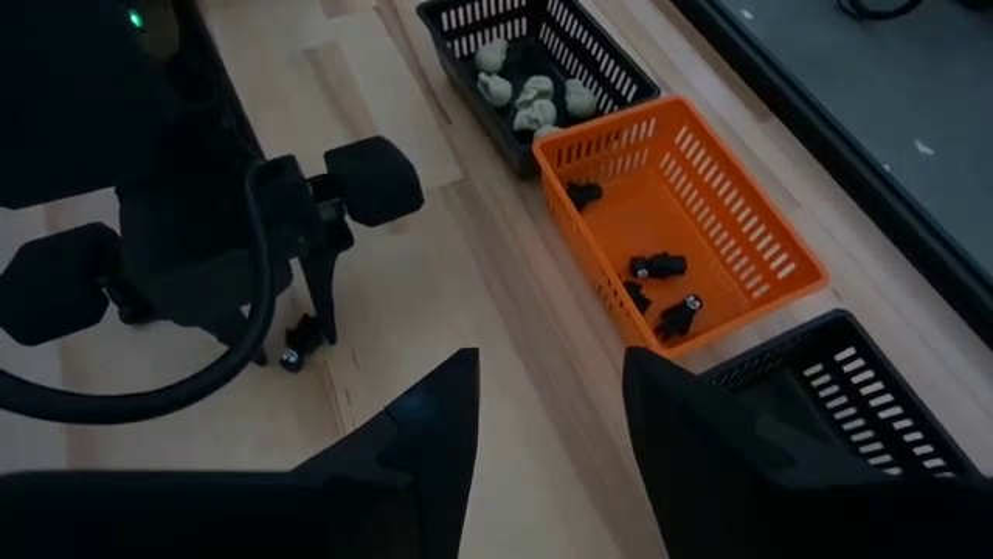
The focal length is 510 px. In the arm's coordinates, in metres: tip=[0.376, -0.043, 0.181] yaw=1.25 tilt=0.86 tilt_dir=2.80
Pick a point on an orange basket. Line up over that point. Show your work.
Orange basket: at (685, 207)
Where the gripper would land: (512, 484)
Gap right in the picture: about 0.123 m
Gap up in the picture: about 0.180 m
Picture right, in the arm's axes = (cos(yaw), sin(yaw)) = (cos(1.25), sin(1.25)) = (0.315, 0.949)
Picture up, in the arm's axes = (-sin(yaw), cos(yaw)) = (-0.949, 0.315)
Move = gap right * picture right + gap up * picture up = 0.123 * (0.315, 0.949) + 0.180 * (-0.949, 0.315) = (-0.132, 0.173) m
New position = tip + move = (0.376, -0.043) + (-0.132, 0.173) = (0.244, 0.130) m
Length of the move = sqrt((-0.132)^2 + 0.173^2) = 0.218 m
Lined up already (within 0.02 m)? 0.218 >= 0.02, so no
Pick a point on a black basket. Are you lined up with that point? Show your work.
Black basket: at (563, 47)
Where the gripper would land: (512, 484)
Gap right in the picture: about 0.044 m
Gap up in the picture: about 0.322 m
Picture right, in the arm's axes = (cos(yaw), sin(yaw)) = (cos(1.25), sin(1.25)) = (0.315, 0.949)
Picture up, in the arm's axes = (-sin(yaw), cos(yaw)) = (-0.949, 0.315)
Move = gap right * picture right + gap up * picture up = 0.044 * (0.315, 0.949) + 0.322 * (-0.949, 0.315) = (-0.292, 0.143) m
New position = tip + move = (0.376, -0.043) + (-0.292, 0.143) = (0.084, 0.100) m
Length of the move = sqrt((-0.292)^2 + 0.143^2) = 0.325 m
Lined up (within 0.02 m)? 0.325 >= 0.02, so no
